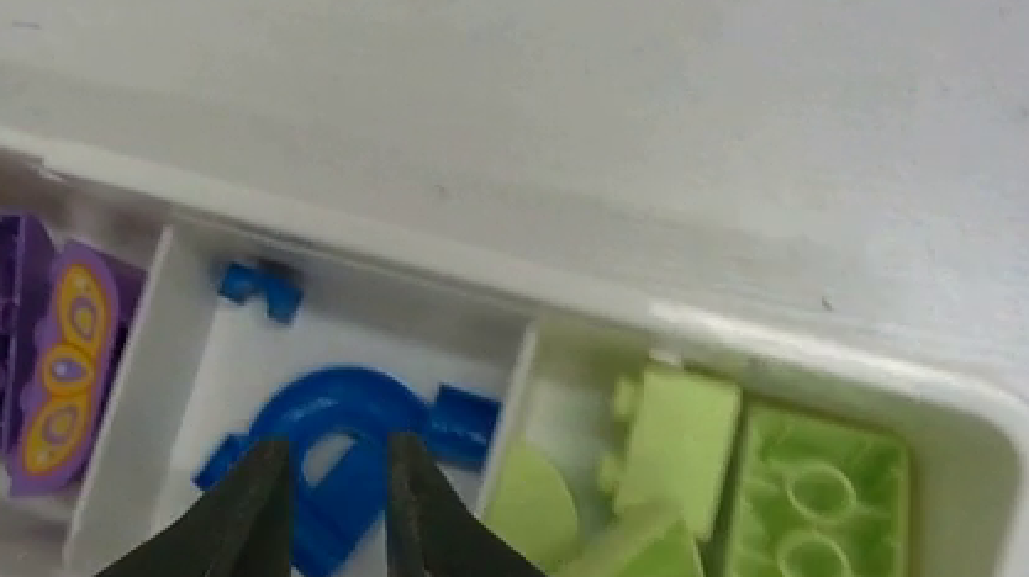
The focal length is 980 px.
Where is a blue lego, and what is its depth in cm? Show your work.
Location: (245, 279)
Edge pixels: (223, 269), (299, 303)
Size in pixels = √((299 − 223)² + (303 − 269)²) = 83 px
Real size ≈ 2.1 cm
Depth = focal length × real size ÷ size in pixels = 980 × 2.1 ÷ 83 = 24.8 cm
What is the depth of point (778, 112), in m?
0.235
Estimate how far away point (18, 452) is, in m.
0.230
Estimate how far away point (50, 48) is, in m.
0.287
